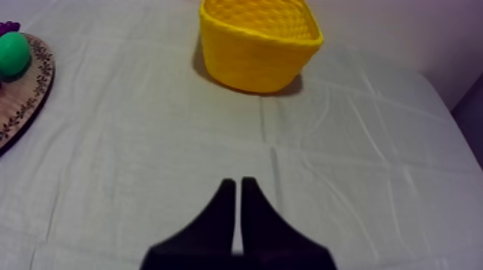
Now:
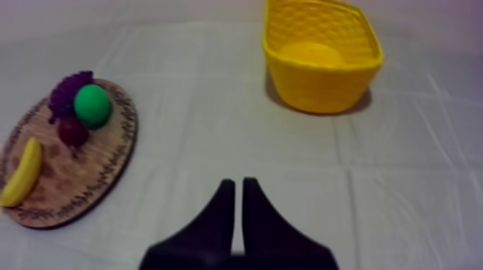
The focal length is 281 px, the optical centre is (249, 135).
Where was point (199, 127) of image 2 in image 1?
[117, 89]
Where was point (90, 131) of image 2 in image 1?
[3, 83]
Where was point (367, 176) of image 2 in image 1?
[295, 158]
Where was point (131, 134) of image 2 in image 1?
[45, 88]
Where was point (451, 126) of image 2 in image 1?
[383, 123]
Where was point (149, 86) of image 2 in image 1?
[73, 45]
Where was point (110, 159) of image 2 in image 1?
[17, 112]
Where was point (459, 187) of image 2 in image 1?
[392, 181]
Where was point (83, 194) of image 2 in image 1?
out of view
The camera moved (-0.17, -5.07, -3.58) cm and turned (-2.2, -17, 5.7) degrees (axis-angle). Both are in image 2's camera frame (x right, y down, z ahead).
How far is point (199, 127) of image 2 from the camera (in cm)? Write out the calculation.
Same point in image 1: (117, 89)
Lens distortion: too large to triangulate
Depth by eye ≈ 41.6 cm
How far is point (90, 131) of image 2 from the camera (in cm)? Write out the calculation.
Same point in image 1: (3, 83)
Lens distortion: too large to triangulate
Depth by eye ≈ 41.5 cm
